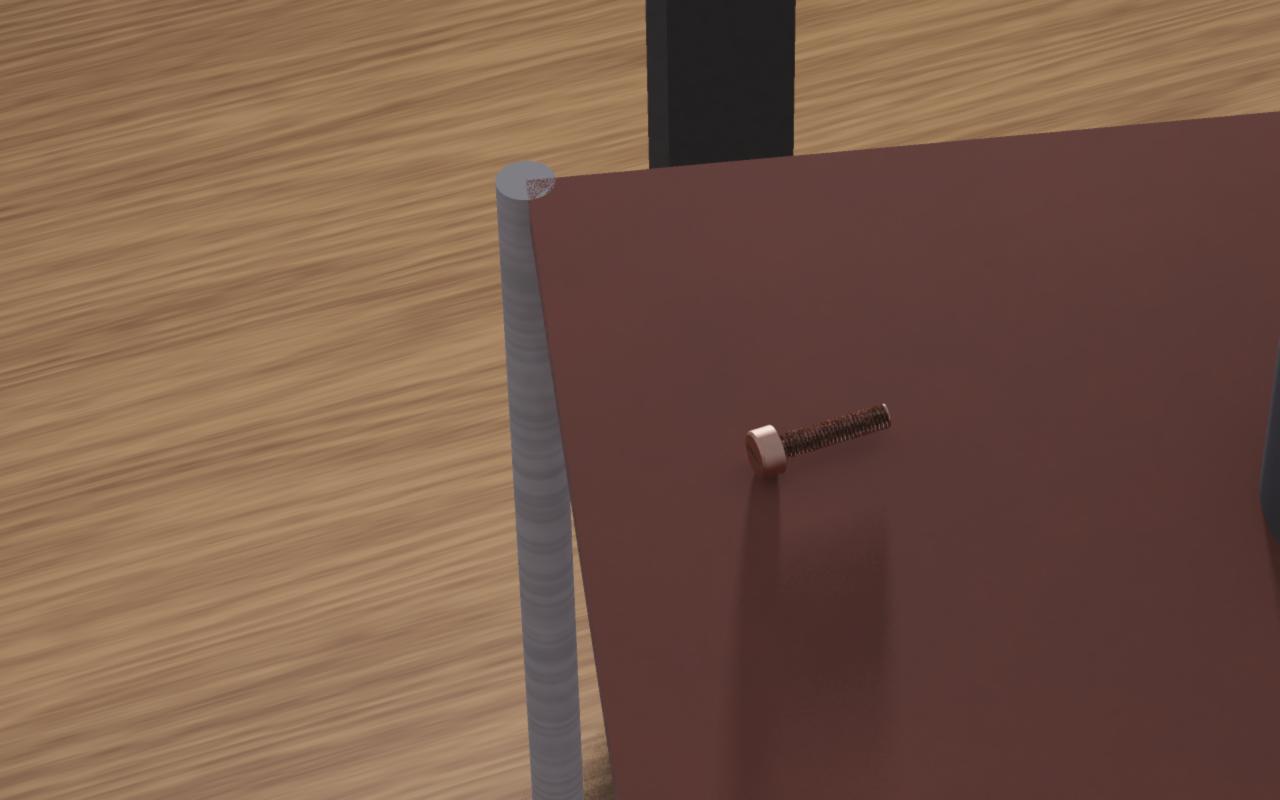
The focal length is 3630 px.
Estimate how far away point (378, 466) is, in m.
2.671
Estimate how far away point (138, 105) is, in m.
2.981
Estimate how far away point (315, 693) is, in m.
2.511
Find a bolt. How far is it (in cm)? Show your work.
Position in the image: (809, 438)
Edges: (748, 458), (888, 411)
Apparent size = sqrt((888 - 748)**2 + (458 - 411)**2) = 148 px
True size ~ 2.9 cm
Distance = focal length * true size / apparent size = 3630 * 2.9 / 148 = 71.1 cm
